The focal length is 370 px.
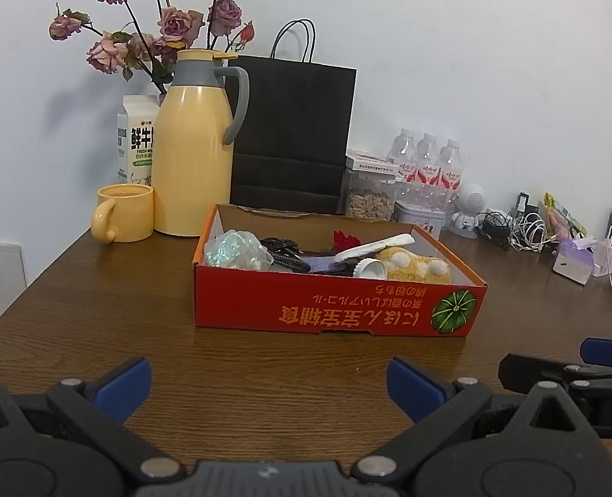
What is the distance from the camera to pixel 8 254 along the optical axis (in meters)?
0.791

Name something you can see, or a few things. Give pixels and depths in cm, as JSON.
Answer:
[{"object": "red box", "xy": [337, 307], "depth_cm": 37.1}]

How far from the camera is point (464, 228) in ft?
2.908

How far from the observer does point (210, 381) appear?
0.961ft

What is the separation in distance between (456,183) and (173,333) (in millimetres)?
738

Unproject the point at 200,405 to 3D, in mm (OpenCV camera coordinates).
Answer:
(-81, 123, 264)

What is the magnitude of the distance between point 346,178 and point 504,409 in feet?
2.293

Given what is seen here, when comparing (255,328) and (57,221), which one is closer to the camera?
(255,328)

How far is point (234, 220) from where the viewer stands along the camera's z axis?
0.553 m

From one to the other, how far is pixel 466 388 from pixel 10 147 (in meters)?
1.048

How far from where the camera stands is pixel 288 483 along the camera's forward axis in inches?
2.08

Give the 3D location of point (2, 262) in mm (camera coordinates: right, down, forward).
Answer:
(-856, 29, 794)

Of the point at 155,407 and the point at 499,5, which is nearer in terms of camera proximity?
the point at 155,407

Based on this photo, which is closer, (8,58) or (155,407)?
(155,407)

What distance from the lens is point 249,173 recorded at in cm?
71.8

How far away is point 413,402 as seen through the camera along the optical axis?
0.114m

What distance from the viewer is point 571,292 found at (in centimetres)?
63.1

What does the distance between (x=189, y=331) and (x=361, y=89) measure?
66.9 cm
